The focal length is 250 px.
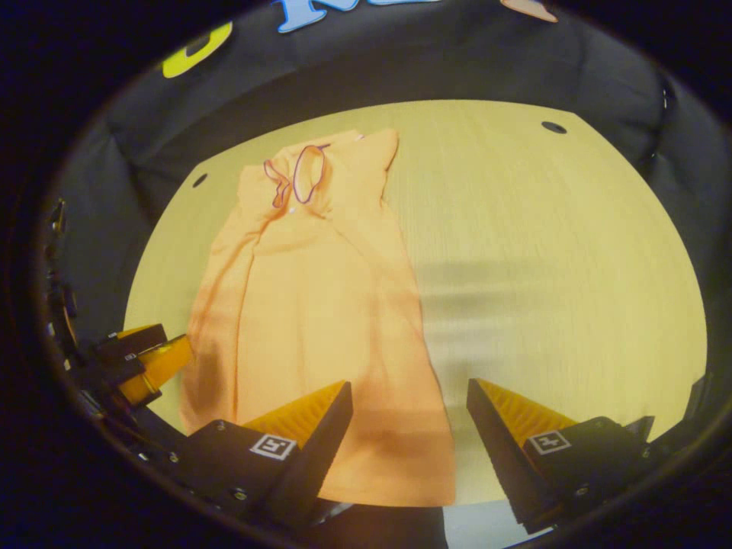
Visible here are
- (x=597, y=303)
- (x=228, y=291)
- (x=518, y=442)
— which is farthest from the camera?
(x=228, y=291)

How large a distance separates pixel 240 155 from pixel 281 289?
50.0cm

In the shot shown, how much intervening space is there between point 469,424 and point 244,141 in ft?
2.731

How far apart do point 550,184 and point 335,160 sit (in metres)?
0.308

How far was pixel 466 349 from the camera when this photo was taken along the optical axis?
0.579 feet

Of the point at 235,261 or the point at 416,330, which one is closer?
the point at 416,330

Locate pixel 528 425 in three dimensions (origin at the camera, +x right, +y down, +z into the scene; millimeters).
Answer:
(67, 75, 68)

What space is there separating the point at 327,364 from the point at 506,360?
6.04 inches

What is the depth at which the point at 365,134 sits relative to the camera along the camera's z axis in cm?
37.8

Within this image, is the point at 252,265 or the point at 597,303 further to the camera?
the point at 252,265

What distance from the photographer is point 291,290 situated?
0.812 ft

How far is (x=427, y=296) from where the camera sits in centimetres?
20.8

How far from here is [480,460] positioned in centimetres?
12.8

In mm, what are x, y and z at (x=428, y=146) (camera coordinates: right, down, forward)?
(85, -223, 315)

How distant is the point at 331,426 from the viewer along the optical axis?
9.9 centimetres

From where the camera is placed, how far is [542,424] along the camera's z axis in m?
0.066

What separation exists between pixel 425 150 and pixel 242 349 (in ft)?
1.240

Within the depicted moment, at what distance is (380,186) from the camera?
284mm

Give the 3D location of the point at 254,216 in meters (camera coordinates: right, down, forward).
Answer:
(-0.168, -0.096, 0.326)

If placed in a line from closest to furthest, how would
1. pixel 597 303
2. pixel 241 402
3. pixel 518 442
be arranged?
pixel 518 442 < pixel 597 303 < pixel 241 402

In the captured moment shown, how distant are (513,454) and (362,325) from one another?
0.167 metres

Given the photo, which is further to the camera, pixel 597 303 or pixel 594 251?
pixel 594 251

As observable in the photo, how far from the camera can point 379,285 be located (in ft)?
0.728
